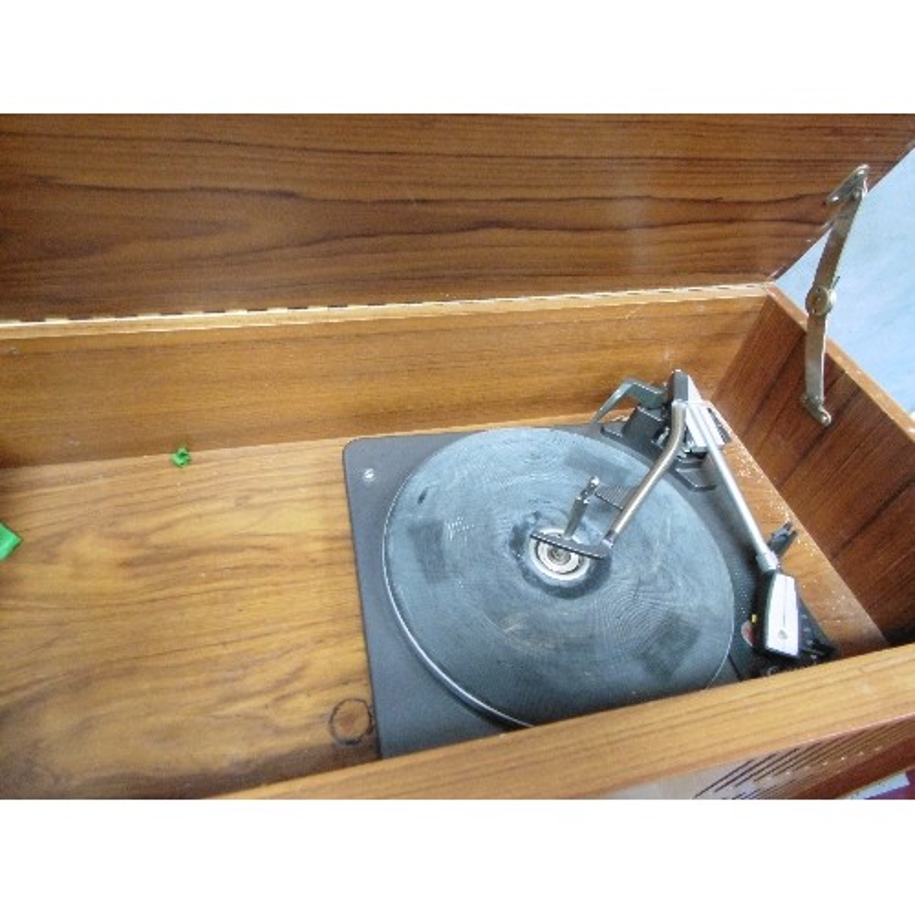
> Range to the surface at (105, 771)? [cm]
About 57.6 centimeters
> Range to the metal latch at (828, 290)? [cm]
About 67.0 centimeters
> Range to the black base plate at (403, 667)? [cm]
About 61.3 centimeters
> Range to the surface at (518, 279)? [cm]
About 70.6 centimeters
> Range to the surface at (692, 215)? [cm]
About 68.3 centimeters
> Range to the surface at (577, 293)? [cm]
About 73.6 centimeters
